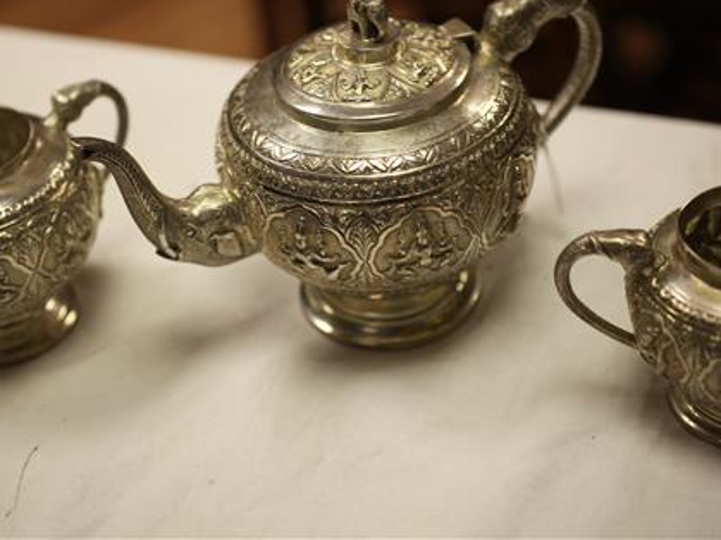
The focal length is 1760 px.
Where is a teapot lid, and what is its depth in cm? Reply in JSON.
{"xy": [370, 66], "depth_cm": 79.8}
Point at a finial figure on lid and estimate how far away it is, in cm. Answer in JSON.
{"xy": [365, 6], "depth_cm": 79.3}
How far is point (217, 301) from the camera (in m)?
0.907
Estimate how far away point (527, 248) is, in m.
0.919
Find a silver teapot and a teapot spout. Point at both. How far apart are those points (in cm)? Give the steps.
Silver teapot: at (375, 162), depth ≈ 77.4 cm
Teapot spout: at (178, 219), depth ≈ 81.9 cm
Offset in the image plane ≈ 9.5 cm
Depth offset = 81.9 - 77.4 = 4.5 cm
Total distance = √(offset in the image plane² + depth offset²) = √(9.5² + 4.5²) = 10.5 cm
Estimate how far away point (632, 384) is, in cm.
82.4
